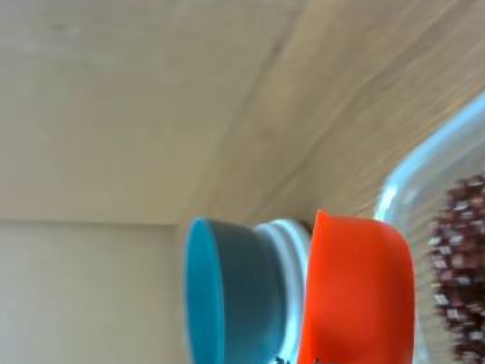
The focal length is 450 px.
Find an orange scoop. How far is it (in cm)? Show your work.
Location: (358, 318)
Opposite edges: (305, 311), (413, 323)
Span in pixels = √((413 - 305)² + (323 - 311)²) = 109 px
True span ≈ 3.0 cm
Depth = focal length × true span / span in pixels = 450 × 3.0 / 109 = 12.4 cm
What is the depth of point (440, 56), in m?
0.28
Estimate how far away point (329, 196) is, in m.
0.41
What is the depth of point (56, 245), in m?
1.05
